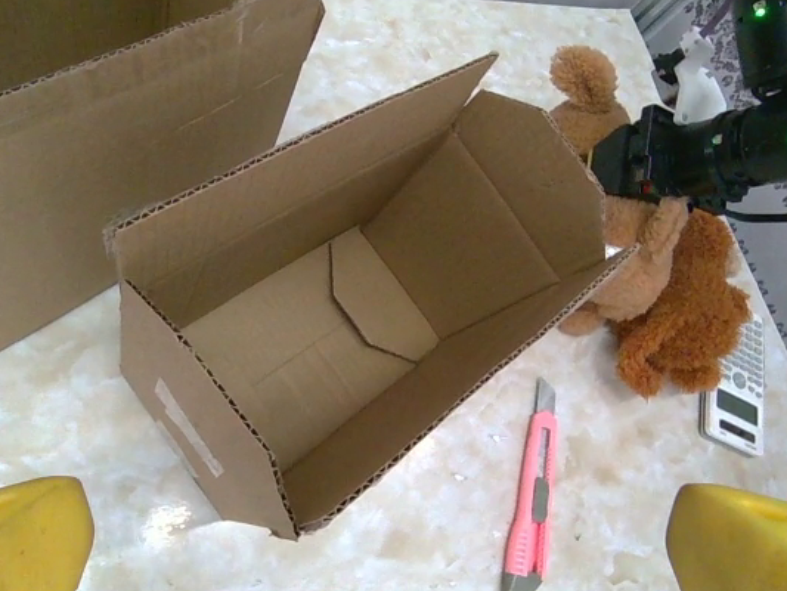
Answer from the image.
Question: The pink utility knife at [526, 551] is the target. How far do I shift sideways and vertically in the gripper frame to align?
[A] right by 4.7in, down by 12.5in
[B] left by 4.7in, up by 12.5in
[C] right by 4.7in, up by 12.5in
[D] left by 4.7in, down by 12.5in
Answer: A

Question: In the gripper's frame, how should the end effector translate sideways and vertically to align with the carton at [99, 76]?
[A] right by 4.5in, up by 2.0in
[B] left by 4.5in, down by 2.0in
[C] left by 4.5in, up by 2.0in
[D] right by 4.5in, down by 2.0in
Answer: C

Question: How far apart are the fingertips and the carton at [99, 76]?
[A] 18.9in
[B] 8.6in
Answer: B

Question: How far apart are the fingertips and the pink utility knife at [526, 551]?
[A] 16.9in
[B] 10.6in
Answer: A

